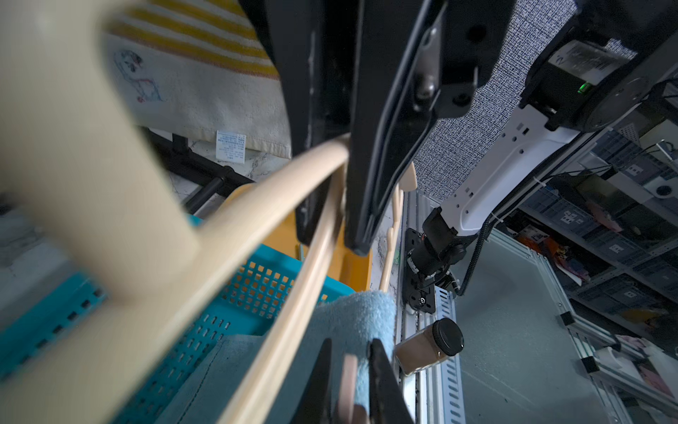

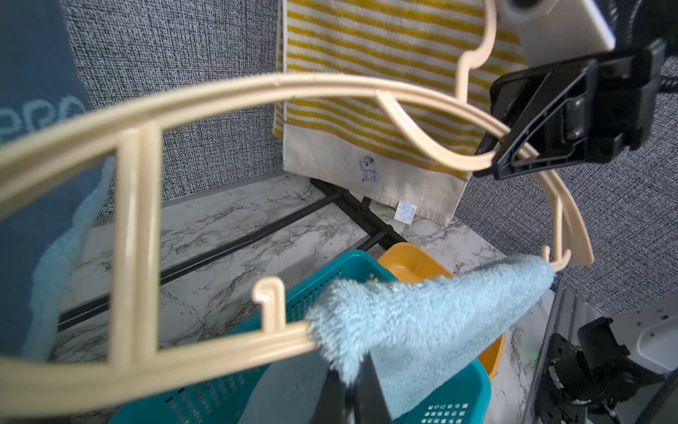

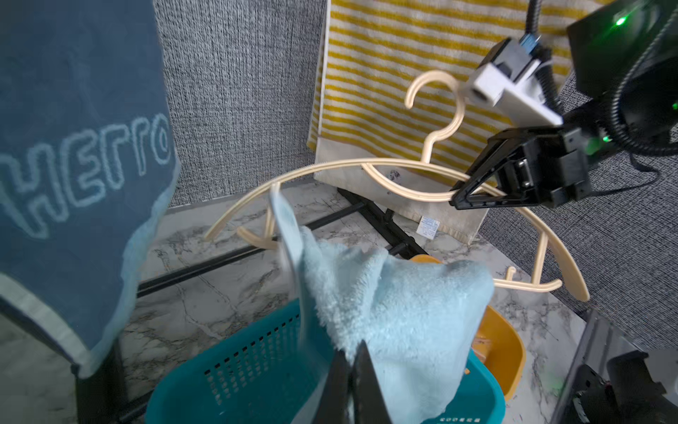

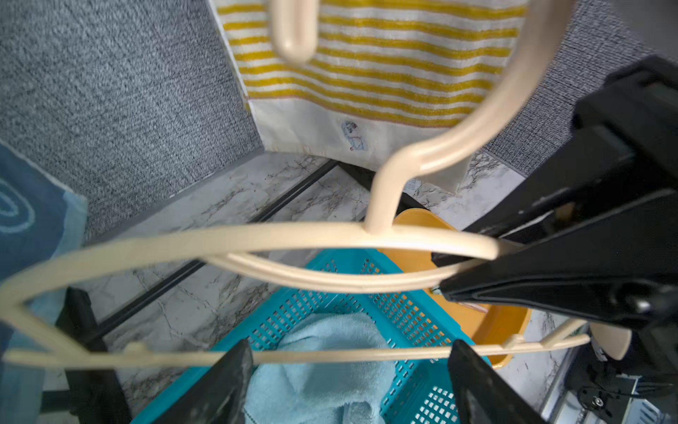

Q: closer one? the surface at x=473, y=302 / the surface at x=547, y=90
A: The surface at x=473, y=302
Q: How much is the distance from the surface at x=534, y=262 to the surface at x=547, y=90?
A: 626 millimeters
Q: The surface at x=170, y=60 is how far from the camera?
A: 400 millimeters
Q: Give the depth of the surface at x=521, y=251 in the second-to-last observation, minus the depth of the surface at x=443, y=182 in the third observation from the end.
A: 313 millimeters
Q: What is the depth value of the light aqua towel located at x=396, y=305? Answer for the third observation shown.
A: 111 millimeters
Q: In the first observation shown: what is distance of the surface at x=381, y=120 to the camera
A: 66 millimeters
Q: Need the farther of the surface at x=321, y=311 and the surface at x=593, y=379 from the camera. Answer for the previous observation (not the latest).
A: The surface at x=593, y=379
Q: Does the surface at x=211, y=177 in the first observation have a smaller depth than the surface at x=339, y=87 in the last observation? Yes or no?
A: No
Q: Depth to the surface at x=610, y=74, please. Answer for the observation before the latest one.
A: 208 millimeters
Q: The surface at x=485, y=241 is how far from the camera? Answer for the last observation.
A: 88 millimeters
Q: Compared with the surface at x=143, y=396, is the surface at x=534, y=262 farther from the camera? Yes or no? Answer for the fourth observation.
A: No
